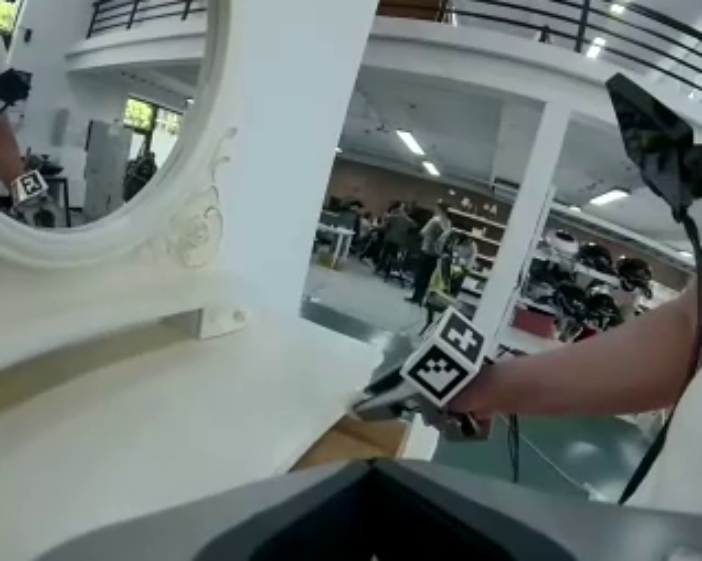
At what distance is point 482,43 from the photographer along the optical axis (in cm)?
250.0

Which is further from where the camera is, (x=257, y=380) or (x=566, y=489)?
(x=566, y=489)

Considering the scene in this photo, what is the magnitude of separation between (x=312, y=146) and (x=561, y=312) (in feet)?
8.792

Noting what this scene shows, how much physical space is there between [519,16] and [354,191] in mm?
3252

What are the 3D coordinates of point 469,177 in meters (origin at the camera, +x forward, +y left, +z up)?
(4.735, -1.744, 1.546)

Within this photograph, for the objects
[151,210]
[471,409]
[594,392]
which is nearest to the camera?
[594,392]

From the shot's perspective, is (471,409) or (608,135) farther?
(608,135)

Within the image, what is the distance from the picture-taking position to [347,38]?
99.3cm

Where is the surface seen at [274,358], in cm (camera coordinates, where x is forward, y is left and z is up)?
(65.5, 15.5, -15.8)

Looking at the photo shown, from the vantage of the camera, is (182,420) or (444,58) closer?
(182,420)

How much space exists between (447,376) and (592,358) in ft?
0.509

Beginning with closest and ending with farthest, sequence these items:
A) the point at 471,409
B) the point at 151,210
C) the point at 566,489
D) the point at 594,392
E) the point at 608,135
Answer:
the point at 594,392, the point at 471,409, the point at 151,210, the point at 566,489, the point at 608,135

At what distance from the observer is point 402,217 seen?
4.937m

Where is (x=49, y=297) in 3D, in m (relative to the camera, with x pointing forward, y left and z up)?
(0.401, 0.448, -0.017)

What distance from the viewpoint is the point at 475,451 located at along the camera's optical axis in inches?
66.75

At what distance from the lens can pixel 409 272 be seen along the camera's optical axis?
16.536ft

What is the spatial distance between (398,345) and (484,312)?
2.824ft

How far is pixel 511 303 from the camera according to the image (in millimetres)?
2792

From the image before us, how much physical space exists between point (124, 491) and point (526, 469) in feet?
6.609

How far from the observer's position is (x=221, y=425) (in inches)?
16.91

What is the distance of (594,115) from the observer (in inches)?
88.99

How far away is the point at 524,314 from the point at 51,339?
3.399 metres

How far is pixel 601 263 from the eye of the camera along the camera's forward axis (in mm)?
2538
